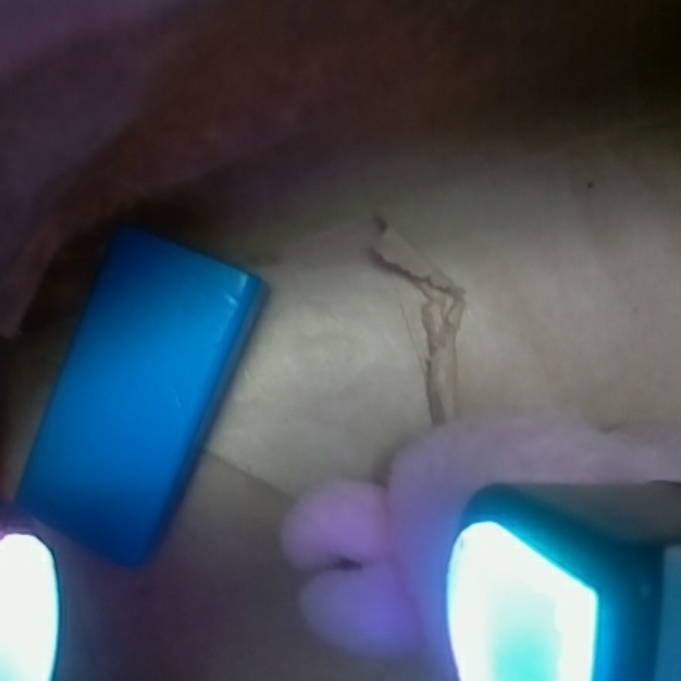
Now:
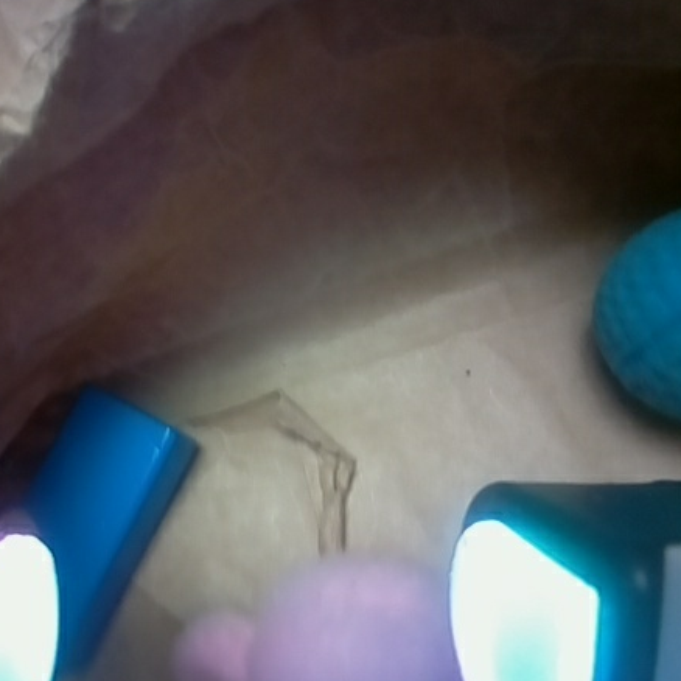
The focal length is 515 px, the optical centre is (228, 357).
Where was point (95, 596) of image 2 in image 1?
[179, 475]
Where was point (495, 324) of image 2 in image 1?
[621, 125]
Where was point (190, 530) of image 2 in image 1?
[267, 387]
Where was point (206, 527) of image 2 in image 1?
[286, 382]
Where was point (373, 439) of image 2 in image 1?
[482, 267]
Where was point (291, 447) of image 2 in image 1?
[382, 281]
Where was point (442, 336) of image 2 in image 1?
[561, 139]
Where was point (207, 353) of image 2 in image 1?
[263, 170]
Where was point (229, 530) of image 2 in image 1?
[315, 383]
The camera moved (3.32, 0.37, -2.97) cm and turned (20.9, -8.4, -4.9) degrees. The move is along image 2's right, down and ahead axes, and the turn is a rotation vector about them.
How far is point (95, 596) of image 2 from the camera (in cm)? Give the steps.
In image 1: (179, 475)
Lens distortion: small
Corrected for the turn = (179, 475) rotated by (-20.9, 8.4, 4.9) degrees = (233, 698)
Parallax in x = 233 - 95 = 138 px
Pixels from centre = 233 - 228 = 5 px
Depth = (focal length · move right - pixels from centre · move ahead) / parallax = (515 · 3.32 - 5 · (-2.97)) / 138 = (1709.8 - (-14.85)) / 138 = 1724.65 / 138 = 12.5 cm
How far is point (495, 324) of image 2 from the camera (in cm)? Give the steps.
In image 1: (621, 125)
Lens distortion: too large to triangulate
Depth by eye ≈ 12.6 cm
